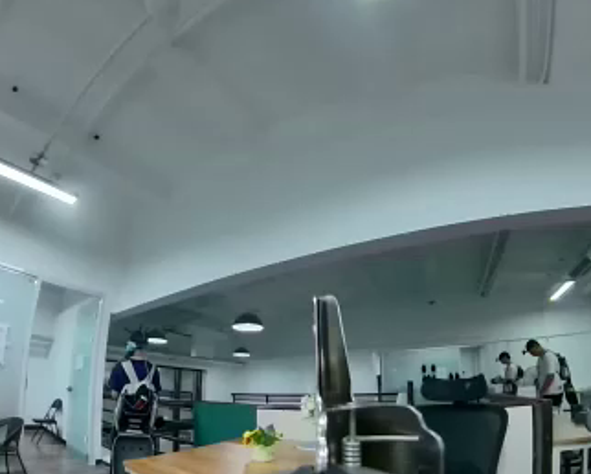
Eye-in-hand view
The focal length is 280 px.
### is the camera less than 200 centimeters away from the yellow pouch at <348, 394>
I can't find the yellow pouch in this picture.

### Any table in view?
Yes

